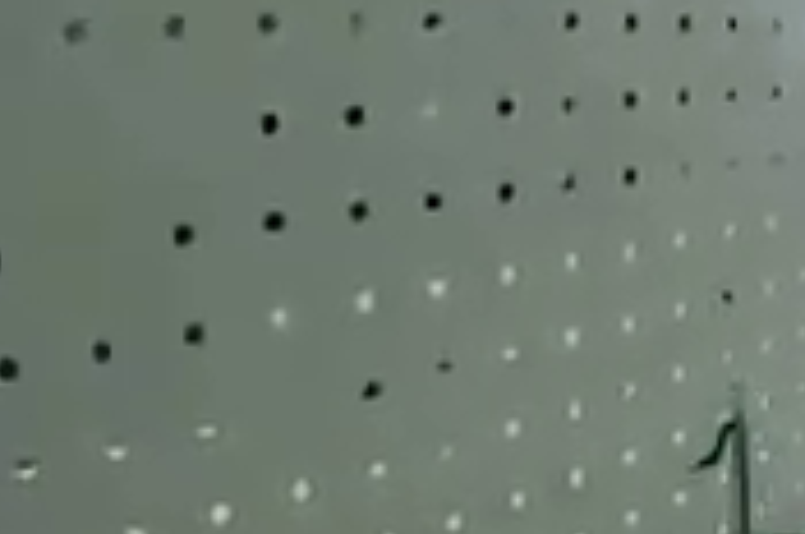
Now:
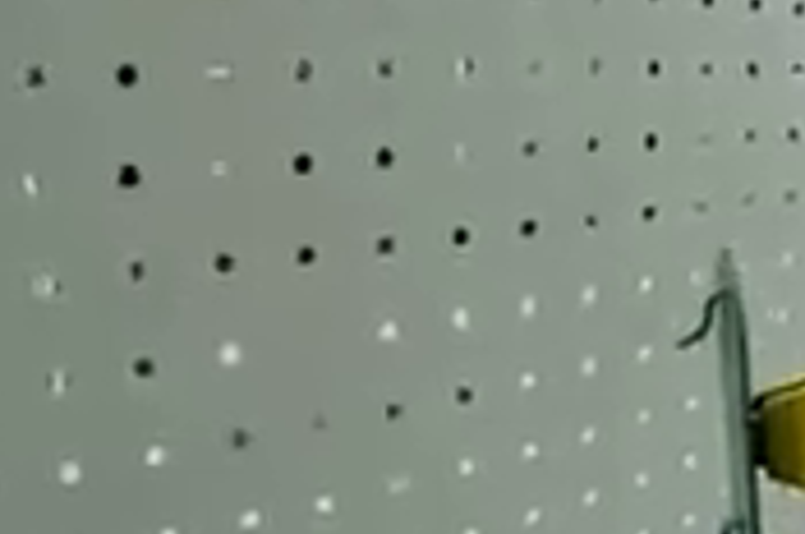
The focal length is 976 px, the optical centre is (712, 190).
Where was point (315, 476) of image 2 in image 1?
[363, 443]
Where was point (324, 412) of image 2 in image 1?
[375, 375]
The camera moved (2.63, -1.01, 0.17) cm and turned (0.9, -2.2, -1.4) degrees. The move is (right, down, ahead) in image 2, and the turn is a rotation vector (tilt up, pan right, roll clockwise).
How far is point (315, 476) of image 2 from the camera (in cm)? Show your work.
Match in image 1: (363, 443)
Lens distortion: too large to triangulate
Depth ≈ 26.4 cm
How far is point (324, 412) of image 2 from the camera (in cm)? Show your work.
Match in image 1: (375, 375)
Lens distortion: too large to triangulate
Depth ≈ 26.5 cm
